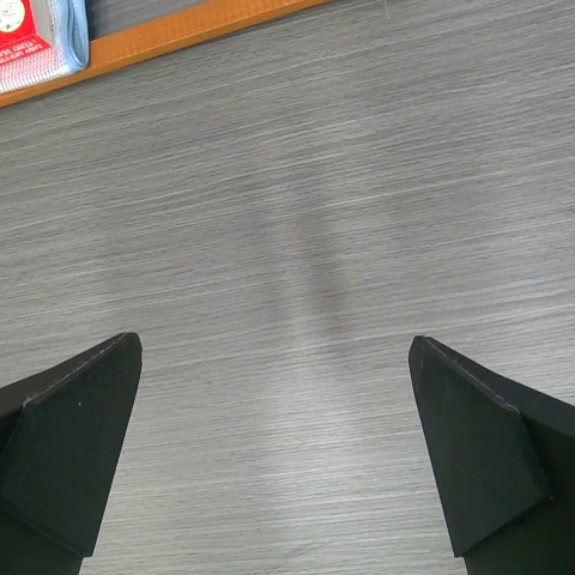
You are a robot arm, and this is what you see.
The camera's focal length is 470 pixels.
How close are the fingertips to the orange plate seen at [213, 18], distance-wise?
24.6 cm.
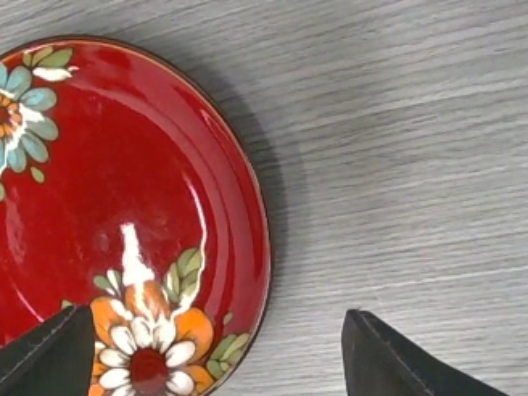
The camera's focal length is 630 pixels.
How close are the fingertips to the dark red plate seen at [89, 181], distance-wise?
12.0 cm.
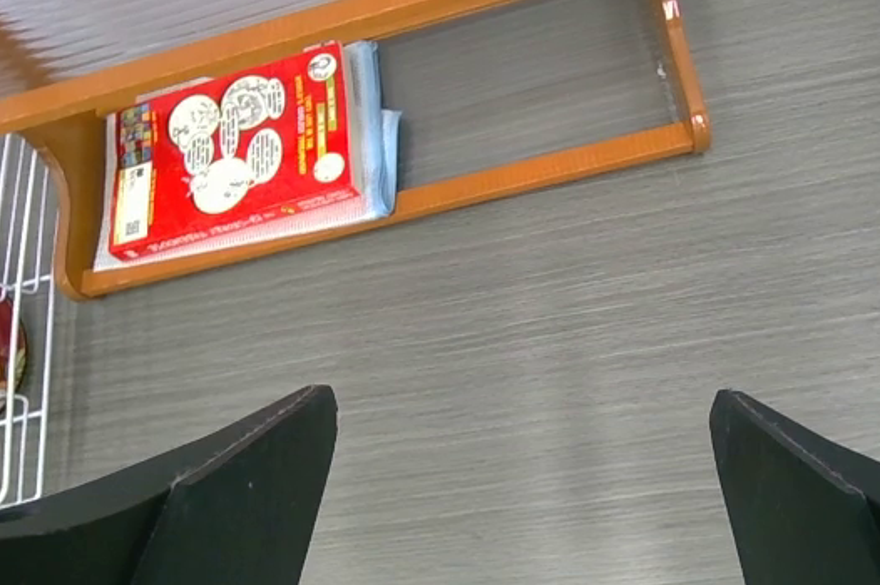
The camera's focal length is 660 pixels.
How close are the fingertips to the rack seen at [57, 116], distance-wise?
38.0 cm.
